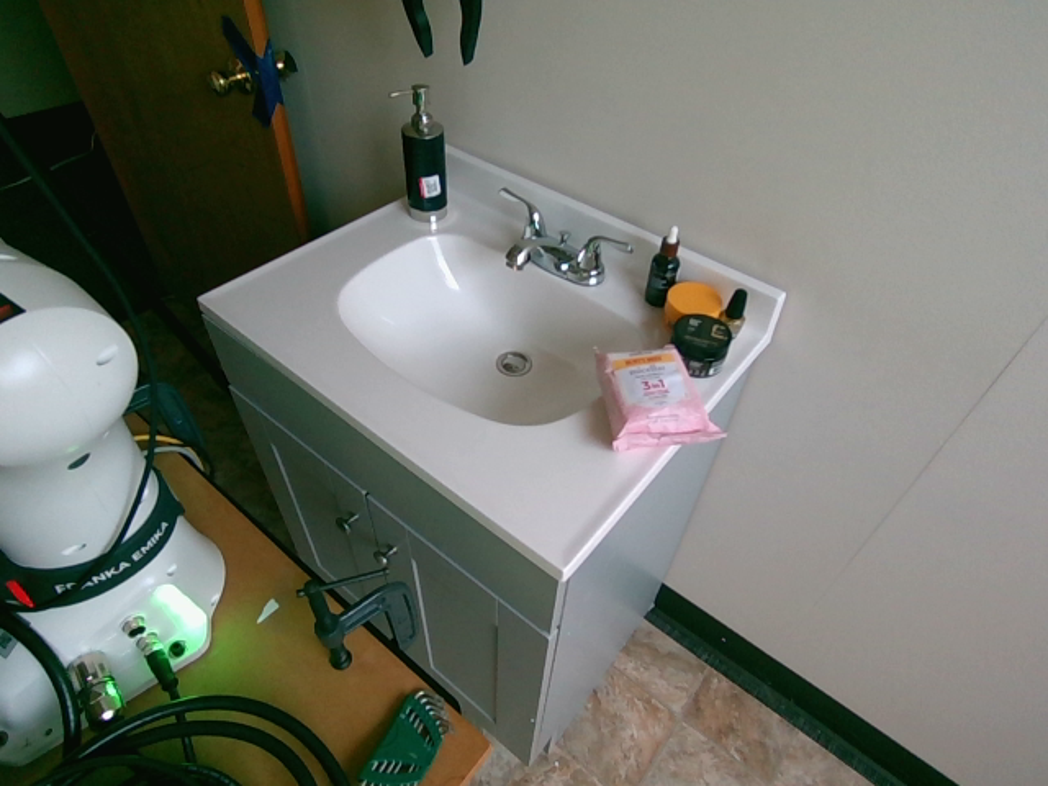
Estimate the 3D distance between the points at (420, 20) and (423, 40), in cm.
2.3
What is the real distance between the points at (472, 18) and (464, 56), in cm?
4.5
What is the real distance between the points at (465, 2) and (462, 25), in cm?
2.6
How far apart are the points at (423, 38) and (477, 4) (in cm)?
9.6
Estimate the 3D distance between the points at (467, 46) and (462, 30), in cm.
1.8
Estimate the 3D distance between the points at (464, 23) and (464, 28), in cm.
0.5
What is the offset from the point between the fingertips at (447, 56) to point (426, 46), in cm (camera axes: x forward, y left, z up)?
0.7, 2.8, 1.6
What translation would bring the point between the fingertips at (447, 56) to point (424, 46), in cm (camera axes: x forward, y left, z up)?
0.5, 3.0, 1.5
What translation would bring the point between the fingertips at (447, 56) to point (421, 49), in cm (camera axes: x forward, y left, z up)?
0.2, 3.4, 0.9
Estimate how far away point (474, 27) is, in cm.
77.1
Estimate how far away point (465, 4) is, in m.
0.747
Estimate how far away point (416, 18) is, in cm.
79.6
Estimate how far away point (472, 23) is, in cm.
76.5
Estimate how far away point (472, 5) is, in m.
0.748
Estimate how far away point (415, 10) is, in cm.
78.9
